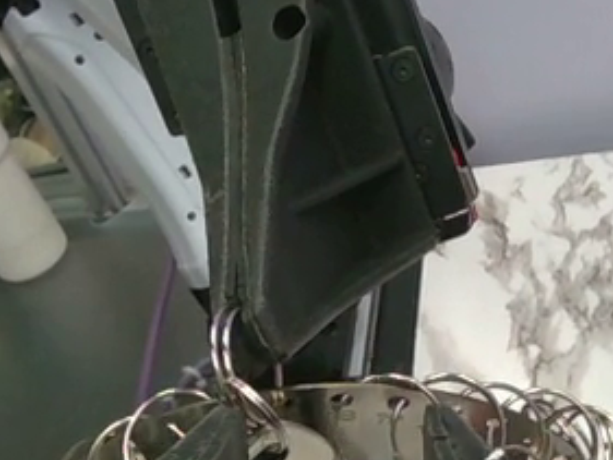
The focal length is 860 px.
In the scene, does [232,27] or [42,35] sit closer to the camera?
[232,27]

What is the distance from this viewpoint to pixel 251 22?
7.80 inches

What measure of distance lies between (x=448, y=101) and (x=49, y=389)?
1.924ft

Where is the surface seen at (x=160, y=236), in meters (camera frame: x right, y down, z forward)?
(-0.141, 0.008, 0.848)

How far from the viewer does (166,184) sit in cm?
52.7

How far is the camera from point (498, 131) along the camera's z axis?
0.806 metres

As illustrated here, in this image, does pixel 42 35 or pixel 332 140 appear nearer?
pixel 332 140

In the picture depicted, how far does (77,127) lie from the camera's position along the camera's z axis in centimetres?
85.2

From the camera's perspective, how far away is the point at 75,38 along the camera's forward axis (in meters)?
0.507

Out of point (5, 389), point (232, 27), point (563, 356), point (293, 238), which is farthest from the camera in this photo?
point (5, 389)

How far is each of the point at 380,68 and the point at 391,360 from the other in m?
0.454

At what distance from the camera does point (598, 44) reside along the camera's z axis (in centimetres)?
73.3

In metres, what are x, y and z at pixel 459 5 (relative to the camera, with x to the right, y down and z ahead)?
(0.129, -0.187, 0.730)

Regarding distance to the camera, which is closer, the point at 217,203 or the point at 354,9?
the point at 217,203

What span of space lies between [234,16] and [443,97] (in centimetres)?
5.7

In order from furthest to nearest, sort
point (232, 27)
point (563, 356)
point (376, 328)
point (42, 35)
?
point (376, 328)
point (563, 356)
point (42, 35)
point (232, 27)

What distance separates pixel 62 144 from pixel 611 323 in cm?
54.5

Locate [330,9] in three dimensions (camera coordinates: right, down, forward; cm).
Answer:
(0.6, -5.3, 21.5)

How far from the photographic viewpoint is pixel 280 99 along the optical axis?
188 mm

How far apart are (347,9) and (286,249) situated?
7.5 cm

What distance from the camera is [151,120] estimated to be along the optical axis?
523mm

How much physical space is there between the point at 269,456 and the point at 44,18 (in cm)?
39.3

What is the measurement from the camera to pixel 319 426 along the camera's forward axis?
173mm
